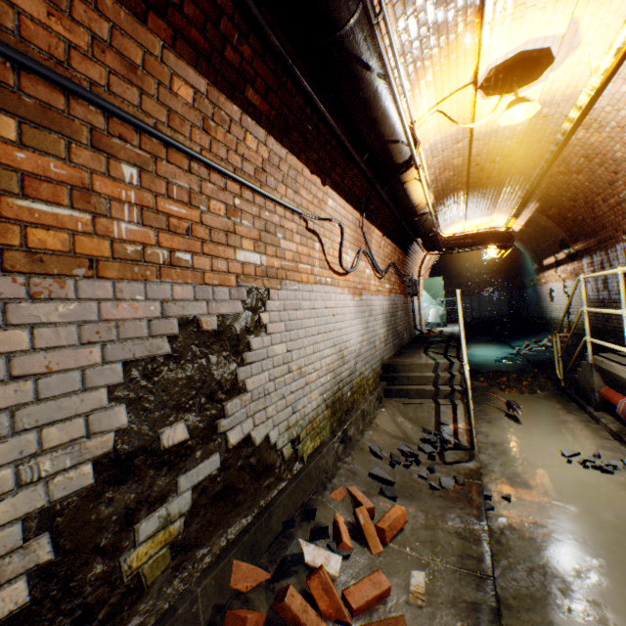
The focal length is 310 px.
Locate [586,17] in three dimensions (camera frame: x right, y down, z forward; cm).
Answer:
(282, -305, 323)

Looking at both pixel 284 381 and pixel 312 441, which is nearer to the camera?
pixel 284 381

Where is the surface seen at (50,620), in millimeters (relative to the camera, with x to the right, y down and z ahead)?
(-934, 1094, 1113)

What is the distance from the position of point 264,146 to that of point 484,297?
19071mm

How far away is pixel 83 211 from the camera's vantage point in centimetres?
131

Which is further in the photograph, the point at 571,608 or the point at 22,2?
the point at 571,608

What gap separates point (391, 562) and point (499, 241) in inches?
373

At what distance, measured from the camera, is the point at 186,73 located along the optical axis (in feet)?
5.63

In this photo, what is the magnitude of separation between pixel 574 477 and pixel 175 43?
5091 millimetres

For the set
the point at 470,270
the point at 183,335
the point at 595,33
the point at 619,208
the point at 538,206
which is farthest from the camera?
the point at 470,270

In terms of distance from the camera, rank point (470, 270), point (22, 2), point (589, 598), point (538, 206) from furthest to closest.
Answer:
point (470, 270) → point (538, 206) → point (589, 598) → point (22, 2)

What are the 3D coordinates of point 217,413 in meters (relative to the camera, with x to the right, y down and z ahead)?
(-0.59, 0.62, 1.94)

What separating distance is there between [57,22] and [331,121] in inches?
68.3

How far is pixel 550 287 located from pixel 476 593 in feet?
41.7

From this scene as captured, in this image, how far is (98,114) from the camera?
1.36m

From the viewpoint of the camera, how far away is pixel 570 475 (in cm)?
344

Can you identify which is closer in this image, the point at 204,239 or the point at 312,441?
the point at 204,239

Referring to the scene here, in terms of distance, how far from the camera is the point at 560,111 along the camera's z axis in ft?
15.6

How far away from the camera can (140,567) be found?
1.40m

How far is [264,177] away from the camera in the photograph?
2.50 meters

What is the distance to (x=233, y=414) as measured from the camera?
6.63 ft

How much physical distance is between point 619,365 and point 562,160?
422 centimetres

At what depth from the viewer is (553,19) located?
3.12 m
